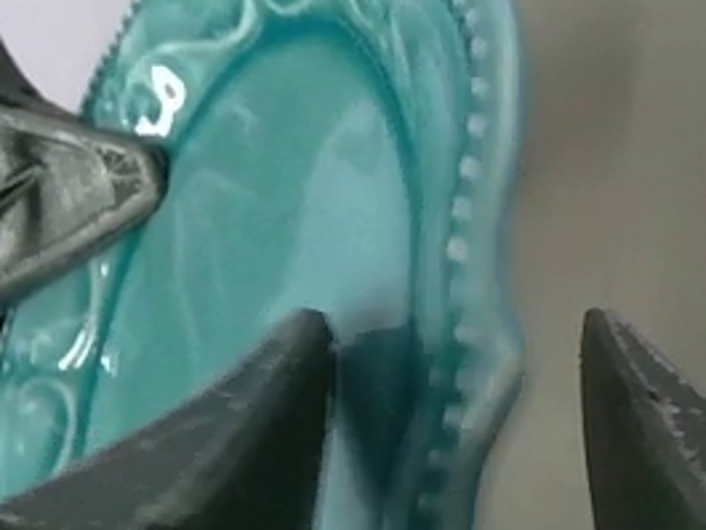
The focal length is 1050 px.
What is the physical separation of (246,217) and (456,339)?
9.5 centimetres

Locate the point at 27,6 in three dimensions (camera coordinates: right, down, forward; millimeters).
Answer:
(-249, -201, 828)

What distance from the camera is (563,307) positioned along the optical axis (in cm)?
52.3

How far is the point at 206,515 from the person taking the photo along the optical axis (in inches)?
3.23

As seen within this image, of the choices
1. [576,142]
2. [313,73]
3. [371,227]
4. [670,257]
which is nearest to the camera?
[371,227]

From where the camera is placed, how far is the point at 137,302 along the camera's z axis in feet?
0.818

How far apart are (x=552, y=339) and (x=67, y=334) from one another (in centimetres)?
31.5

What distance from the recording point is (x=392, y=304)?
153 mm

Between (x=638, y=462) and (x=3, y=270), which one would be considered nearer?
(x=638, y=462)

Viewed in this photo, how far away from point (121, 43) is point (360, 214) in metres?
0.110

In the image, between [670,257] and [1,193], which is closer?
[1,193]

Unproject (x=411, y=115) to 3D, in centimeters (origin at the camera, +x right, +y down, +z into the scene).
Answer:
(0.9, -2.2, 15.1)

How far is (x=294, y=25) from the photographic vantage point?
0.654 feet

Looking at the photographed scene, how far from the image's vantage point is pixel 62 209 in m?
0.249

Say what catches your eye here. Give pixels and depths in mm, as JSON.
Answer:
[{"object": "teal scalloped plate", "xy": [270, 158], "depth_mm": 207}]

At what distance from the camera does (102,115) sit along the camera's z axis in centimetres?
25.9

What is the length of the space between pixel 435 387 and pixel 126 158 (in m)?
0.133

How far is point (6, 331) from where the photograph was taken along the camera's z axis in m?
0.272
